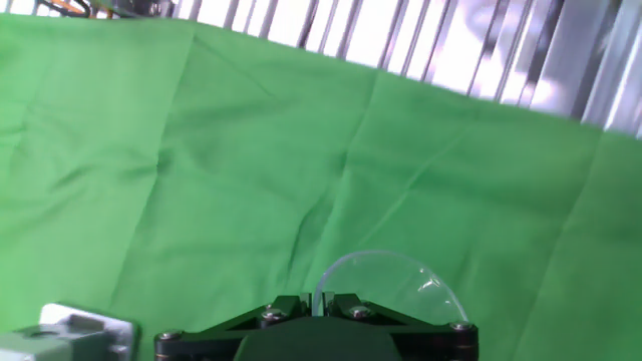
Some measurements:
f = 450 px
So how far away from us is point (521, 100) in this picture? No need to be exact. 14in
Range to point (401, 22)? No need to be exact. 16in
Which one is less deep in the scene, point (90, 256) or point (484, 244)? point (484, 244)
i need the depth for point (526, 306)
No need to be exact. 14in
